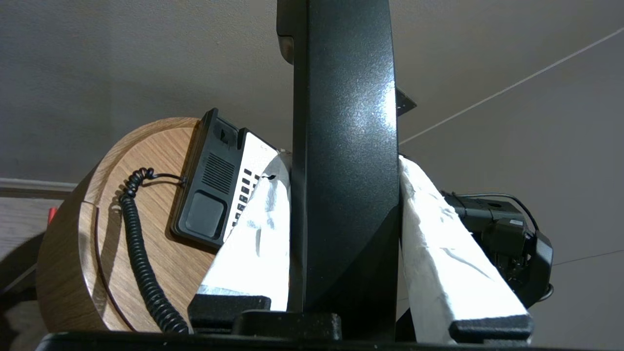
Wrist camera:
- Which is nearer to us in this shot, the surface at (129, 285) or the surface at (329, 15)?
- the surface at (329, 15)
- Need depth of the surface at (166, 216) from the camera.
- 42 centimeters
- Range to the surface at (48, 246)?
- 38 centimeters
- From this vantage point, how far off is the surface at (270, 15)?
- 47 centimeters
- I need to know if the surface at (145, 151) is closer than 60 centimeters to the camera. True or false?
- true
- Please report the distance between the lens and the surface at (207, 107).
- 63 centimeters
